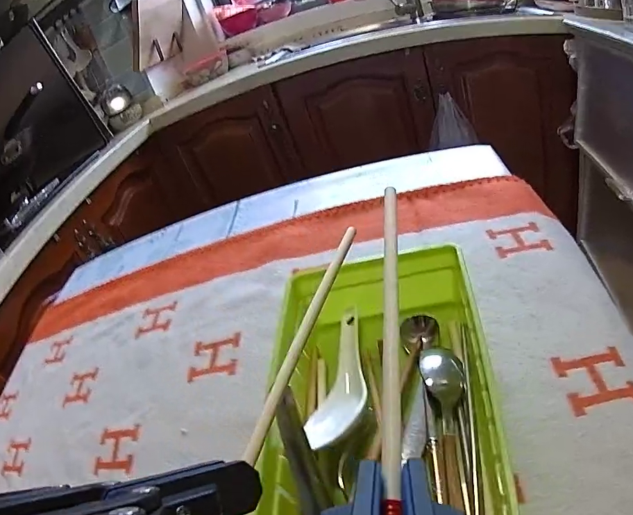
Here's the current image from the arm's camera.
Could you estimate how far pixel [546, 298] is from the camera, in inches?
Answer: around 10.4 in
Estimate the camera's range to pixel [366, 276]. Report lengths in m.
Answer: around 0.291 m
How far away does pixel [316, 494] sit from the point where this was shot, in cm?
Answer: around 18.6 cm
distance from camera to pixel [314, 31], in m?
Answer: around 1.396 m
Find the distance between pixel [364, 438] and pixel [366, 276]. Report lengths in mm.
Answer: around 118 mm
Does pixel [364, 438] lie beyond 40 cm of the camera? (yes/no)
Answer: no
